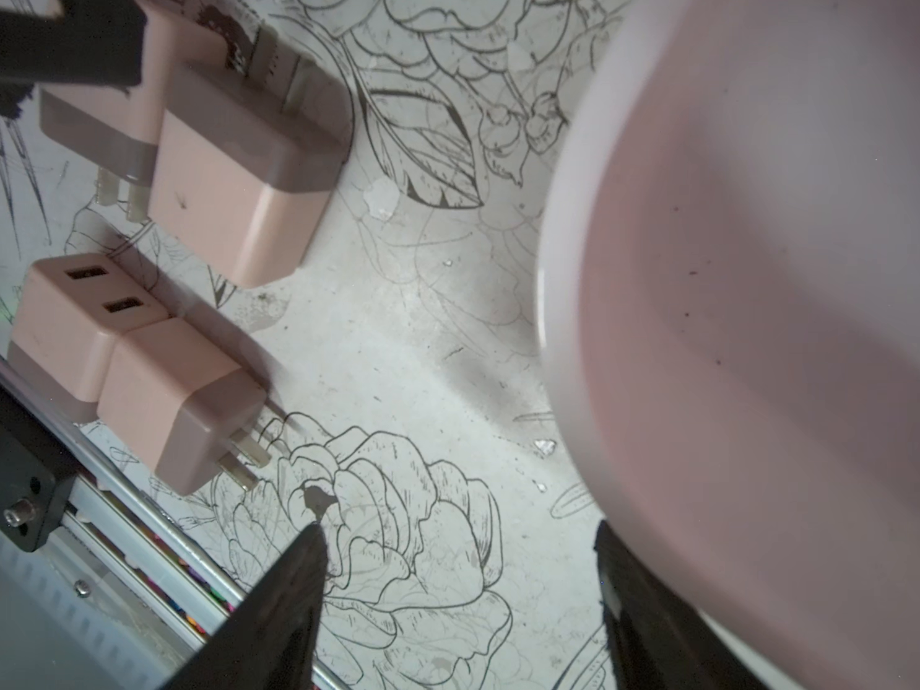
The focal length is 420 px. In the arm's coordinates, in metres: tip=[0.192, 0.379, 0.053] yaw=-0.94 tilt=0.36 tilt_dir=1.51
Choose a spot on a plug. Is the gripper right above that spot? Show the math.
Plug: at (85, 304)
Going straight down, the gripper lands at: (502, 445)
Offset right in the image ≈ -0.141 m
Offset up in the image ≈ 0.040 m
Image right, in the arm's axes = (cos(yaw), sin(yaw)) = (cos(-0.94), sin(-0.94)) = (0.590, -0.808)
Image up, in the arm's axes = (-sin(yaw), cos(yaw)) = (0.808, 0.590)
Move = offset right × image right + offset up × image up = -0.141 × (0.590, -0.808) + 0.040 × (0.808, 0.590) = (-0.051, 0.138) m
Target = tip + move = (0.192, 0.379) + (-0.051, 0.138) = (0.141, 0.517) m
Distance to move = √((-0.051)² + 0.138²) = 0.147 m
Lined up (within 0.02 m)? 0.147 ≥ 0.02, so no
